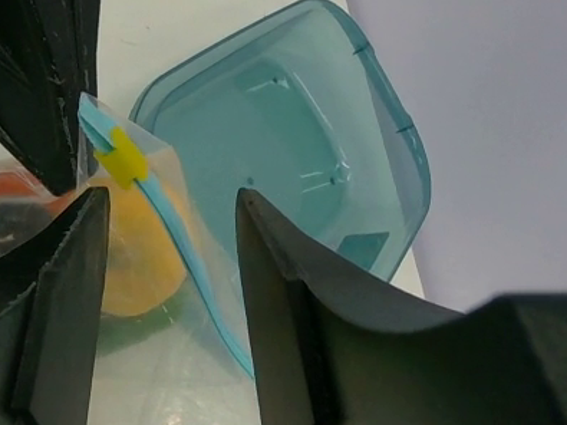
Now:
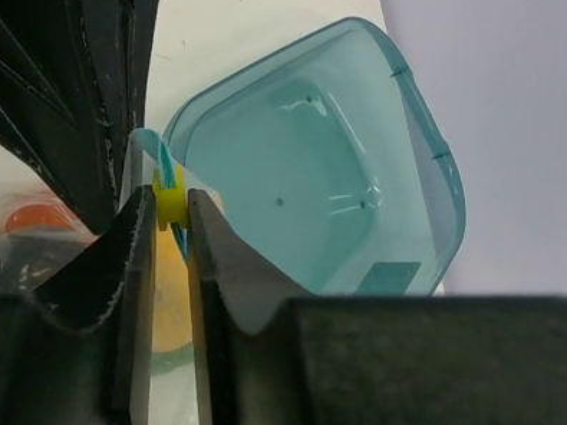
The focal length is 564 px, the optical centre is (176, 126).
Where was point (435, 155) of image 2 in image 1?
[400, 129]
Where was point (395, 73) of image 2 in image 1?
[357, 51]
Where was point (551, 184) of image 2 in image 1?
[511, 151]
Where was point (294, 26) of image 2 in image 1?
[258, 9]
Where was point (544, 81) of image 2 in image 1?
[500, 52]
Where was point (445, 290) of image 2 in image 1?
[415, 257]
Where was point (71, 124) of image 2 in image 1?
[22, 78]
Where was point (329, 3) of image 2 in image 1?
out of view
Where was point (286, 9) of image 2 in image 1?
out of view
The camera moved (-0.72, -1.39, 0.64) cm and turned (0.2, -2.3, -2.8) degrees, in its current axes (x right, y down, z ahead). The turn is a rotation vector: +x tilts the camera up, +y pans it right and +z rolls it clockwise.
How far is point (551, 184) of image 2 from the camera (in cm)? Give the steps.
Same point in image 1: (511, 151)
Lens distortion: too large to triangulate
Depth by eye ≈ 59.3 cm
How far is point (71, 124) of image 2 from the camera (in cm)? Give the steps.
Same point in image 1: (22, 78)
Lens distortion: small
Corrected for the turn = (22, 78) rotated by (-0.2, 2.3, 2.8) degrees = (49, 74)
Shift in y = 74 - 124 = -50 px
Pixels from centre = 74 - 126 = -52 px
Depth = (focal length · move down - pixels from centre · move ahead) / shift = (564 · (-1.39) - (-52) · 0.64) / (-50) = (-783.96 - (-33.28)) / (-50) = -750.68 / (-50) = 15.0 cm
